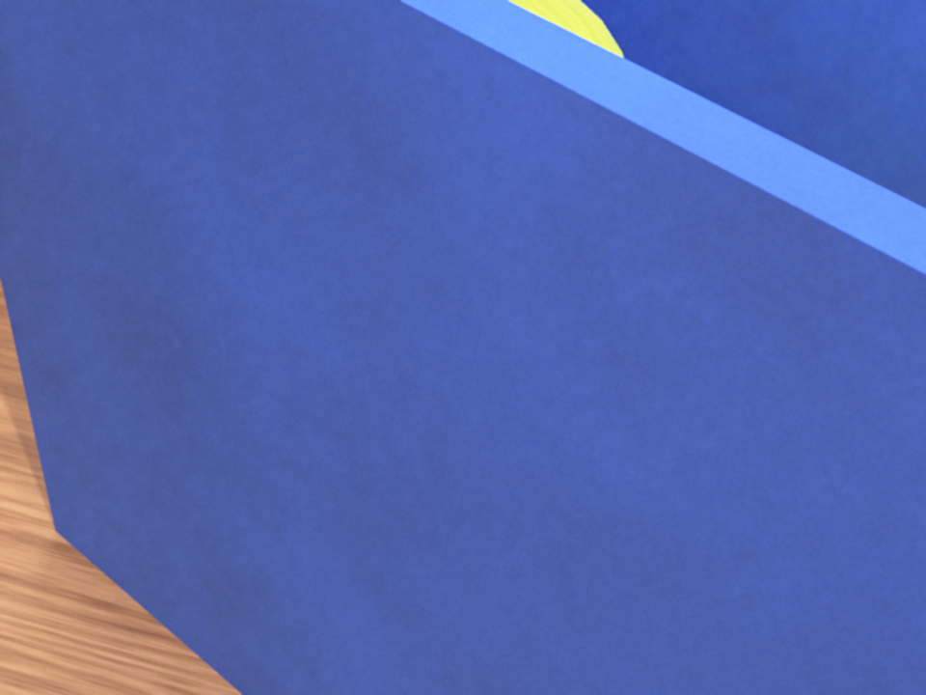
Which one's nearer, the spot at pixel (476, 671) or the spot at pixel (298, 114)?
spot at pixel (298, 114)
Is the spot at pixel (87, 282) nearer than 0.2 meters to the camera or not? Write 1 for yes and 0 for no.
0
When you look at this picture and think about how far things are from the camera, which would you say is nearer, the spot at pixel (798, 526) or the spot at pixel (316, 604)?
spot at pixel (798, 526)
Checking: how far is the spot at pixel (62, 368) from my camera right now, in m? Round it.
0.31
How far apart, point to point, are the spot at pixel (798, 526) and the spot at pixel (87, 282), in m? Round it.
0.17
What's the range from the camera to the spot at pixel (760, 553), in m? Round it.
0.18
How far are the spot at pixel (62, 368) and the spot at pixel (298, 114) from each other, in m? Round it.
0.14
